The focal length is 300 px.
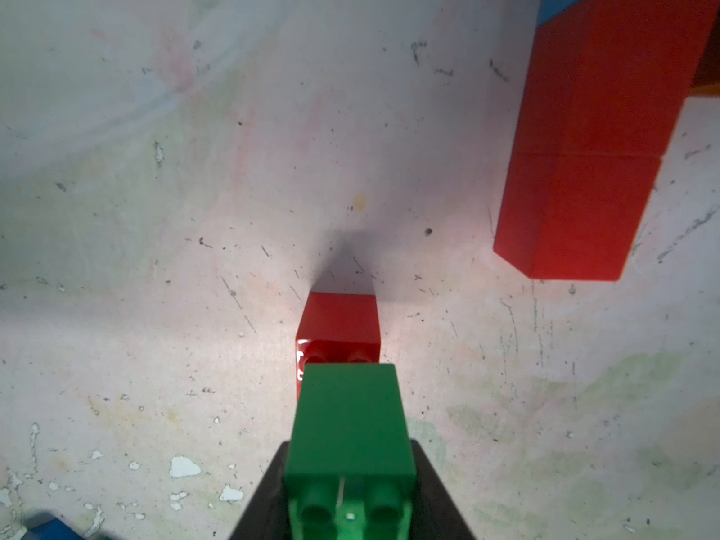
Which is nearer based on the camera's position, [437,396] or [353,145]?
[353,145]

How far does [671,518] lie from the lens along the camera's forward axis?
0.682ft

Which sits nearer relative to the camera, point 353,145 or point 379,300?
point 353,145

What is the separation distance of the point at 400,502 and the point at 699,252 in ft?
0.574

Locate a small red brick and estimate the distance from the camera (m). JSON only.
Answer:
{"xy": [339, 322], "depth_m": 0.126}

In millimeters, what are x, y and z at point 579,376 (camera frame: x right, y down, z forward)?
(117, 54, 168)

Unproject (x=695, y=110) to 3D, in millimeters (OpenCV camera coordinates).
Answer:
(131, -58, 128)

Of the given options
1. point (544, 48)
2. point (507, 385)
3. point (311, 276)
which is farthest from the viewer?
point (507, 385)

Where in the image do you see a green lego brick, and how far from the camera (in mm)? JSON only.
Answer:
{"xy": [351, 421], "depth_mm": 81}

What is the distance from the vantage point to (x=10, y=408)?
6.58 inches

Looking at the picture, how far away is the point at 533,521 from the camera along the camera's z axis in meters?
0.206

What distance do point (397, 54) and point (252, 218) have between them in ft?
0.280

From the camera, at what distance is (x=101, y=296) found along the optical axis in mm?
147

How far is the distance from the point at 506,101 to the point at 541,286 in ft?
0.262

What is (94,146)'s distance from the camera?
125mm

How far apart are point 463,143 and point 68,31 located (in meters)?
0.159

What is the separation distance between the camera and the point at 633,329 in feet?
0.524

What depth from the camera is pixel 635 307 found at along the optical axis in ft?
0.511

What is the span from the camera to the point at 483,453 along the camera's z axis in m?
0.185
